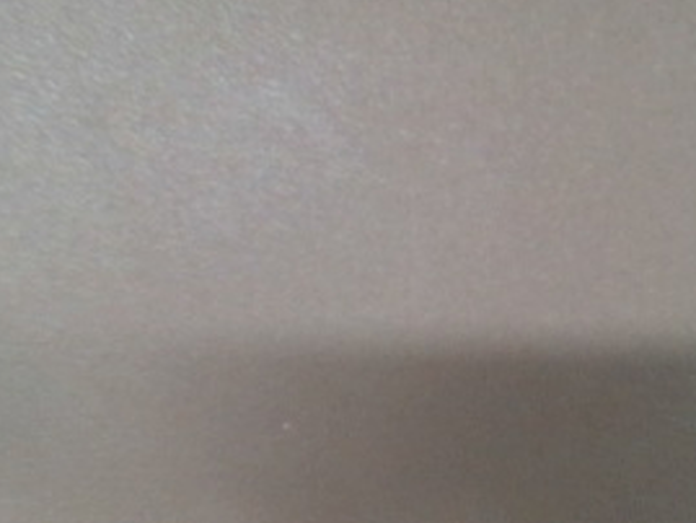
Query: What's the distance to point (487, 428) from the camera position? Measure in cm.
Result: Roughly 15.5 cm
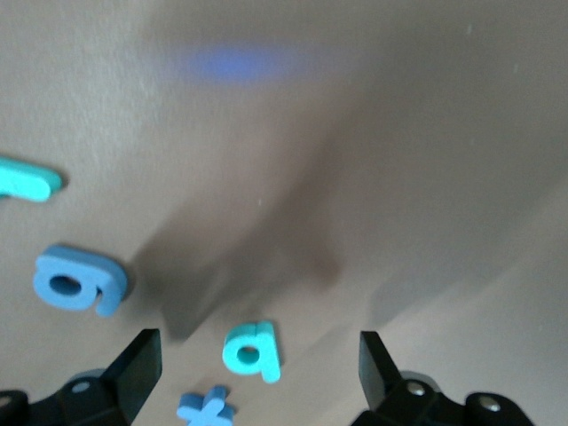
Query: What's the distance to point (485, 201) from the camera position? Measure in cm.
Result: Roughly 14.4 cm
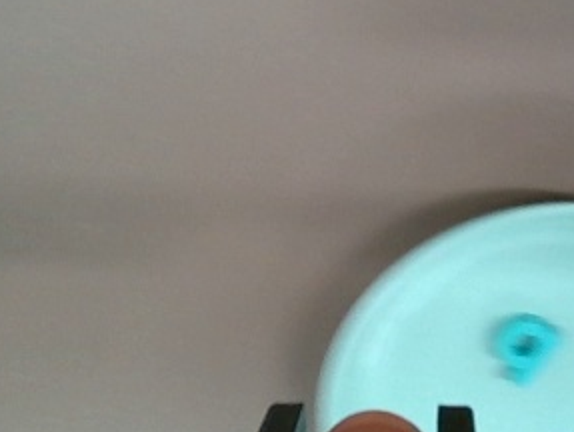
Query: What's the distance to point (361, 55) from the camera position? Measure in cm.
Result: Roughly 29.3 cm
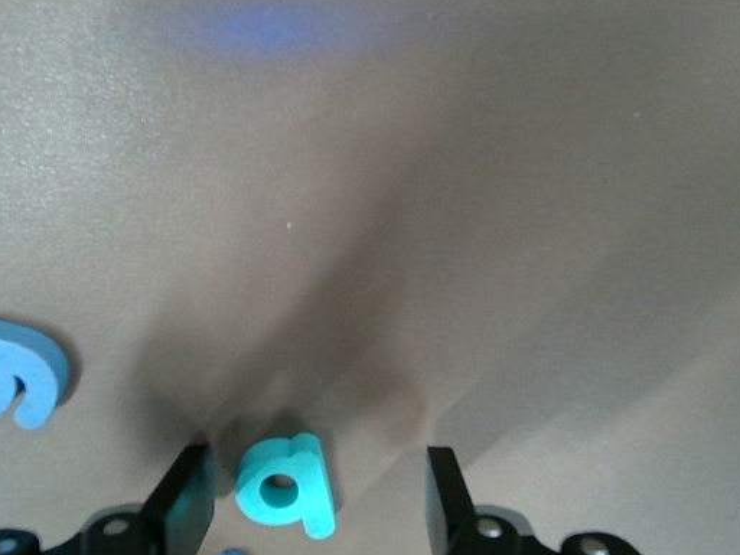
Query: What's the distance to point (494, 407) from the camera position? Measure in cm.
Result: Roughly 15.8 cm
